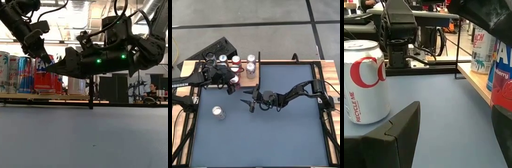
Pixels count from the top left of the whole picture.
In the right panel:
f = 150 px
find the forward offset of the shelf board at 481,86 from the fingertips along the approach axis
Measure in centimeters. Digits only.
17.5

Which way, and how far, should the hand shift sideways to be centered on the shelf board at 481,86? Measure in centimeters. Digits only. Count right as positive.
+6.0

